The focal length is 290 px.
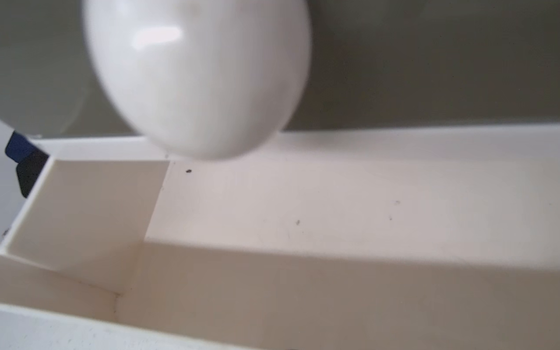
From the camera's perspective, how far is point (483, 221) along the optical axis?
13.3cm

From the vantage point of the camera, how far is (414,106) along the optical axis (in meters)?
0.060

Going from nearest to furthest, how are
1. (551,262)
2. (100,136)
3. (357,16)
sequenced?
(357,16) → (100,136) → (551,262)

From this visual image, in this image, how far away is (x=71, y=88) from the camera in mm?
73

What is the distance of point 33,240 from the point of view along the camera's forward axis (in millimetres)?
107

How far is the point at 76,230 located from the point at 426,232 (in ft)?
0.507

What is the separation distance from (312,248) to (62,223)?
11.0 centimetres

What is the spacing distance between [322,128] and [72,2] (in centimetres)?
5.2

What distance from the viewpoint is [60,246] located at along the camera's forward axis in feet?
0.378

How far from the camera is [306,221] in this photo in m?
0.151

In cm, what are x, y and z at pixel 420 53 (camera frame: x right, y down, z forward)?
(2.3, -1.8, 5.2)

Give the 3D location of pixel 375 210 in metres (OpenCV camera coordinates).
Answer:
(0.046, 0.017, 0.142)

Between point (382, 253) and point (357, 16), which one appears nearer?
point (357, 16)

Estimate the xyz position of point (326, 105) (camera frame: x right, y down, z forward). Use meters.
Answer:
(0.010, -0.013, 0.062)

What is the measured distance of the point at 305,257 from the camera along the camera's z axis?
0.140 m

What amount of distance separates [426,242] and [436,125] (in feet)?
0.283

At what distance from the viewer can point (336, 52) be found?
54mm

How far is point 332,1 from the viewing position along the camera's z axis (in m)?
0.049

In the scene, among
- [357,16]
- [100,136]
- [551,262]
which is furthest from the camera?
[551,262]

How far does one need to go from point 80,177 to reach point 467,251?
0.559 feet

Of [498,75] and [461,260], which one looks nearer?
[498,75]

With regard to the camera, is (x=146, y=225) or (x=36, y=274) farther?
(x=146, y=225)

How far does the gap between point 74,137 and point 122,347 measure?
181 mm
